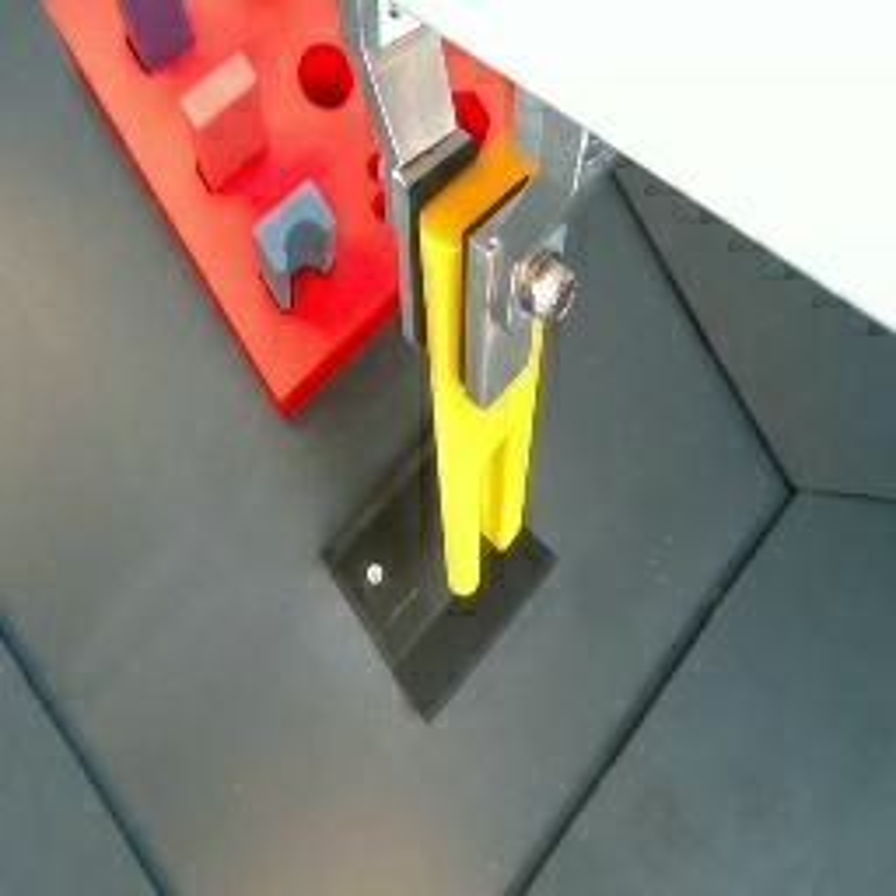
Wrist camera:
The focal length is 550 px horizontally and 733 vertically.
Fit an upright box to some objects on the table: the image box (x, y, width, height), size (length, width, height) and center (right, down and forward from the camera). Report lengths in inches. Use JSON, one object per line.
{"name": "black plastic base", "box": [326, 444, 227, 277], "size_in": [4.6, 4.1, 2.4], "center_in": [-0.2, 2.2, 14.3]}

